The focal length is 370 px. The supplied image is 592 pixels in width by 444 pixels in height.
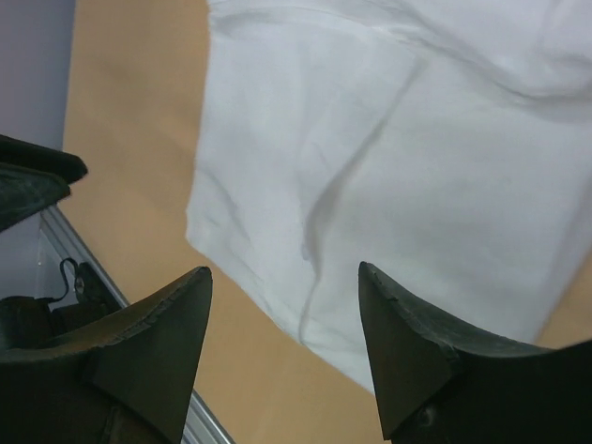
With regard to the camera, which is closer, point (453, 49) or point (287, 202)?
point (453, 49)

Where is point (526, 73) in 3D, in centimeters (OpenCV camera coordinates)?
(10.5, -6.8, 16.8)

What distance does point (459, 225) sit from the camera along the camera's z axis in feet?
0.633

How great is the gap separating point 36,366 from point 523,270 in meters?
0.192

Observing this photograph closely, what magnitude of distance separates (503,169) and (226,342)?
11.31 inches

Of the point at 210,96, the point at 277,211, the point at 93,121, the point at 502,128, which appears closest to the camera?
the point at 502,128

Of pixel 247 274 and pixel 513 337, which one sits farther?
pixel 247 274

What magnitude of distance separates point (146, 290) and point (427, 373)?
17.39 inches

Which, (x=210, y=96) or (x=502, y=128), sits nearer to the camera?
(x=502, y=128)

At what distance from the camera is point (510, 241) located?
17.8cm

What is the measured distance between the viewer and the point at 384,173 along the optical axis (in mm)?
217

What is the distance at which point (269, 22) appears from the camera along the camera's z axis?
270mm

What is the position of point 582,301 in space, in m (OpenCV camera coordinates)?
(0.130, 0.036, 0.166)

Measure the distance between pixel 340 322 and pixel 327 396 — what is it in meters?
0.076

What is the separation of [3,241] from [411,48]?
74.1 cm

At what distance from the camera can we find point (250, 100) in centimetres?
29.2

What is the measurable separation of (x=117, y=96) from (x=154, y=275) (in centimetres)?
22.9

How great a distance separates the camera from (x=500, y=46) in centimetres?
17.3

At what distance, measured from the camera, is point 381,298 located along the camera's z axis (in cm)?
10.7

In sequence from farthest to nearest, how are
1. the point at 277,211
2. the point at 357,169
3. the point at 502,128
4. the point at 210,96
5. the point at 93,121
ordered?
1. the point at 93,121
2. the point at 210,96
3. the point at 277,211
4. the point at 357,169
5. the point at 502,128

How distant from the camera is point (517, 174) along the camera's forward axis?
17.4cm

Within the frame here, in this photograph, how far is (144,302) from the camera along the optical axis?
0.102m

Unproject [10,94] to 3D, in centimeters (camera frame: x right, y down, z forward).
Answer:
(-41.7, -18.7, 54.0)
